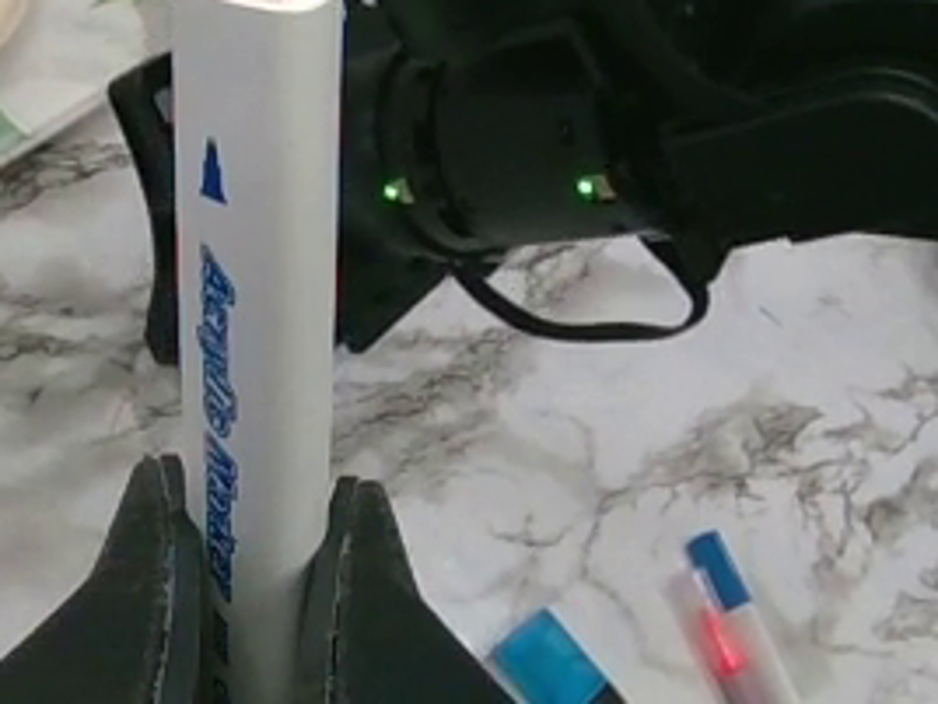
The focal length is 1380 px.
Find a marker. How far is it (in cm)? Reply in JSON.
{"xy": [253, 5], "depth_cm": 9.2}
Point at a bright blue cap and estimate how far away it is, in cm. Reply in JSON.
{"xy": [705, 548], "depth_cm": 51.8}
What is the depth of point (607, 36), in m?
0.284
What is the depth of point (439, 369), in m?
0.525
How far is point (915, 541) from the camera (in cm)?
57.4
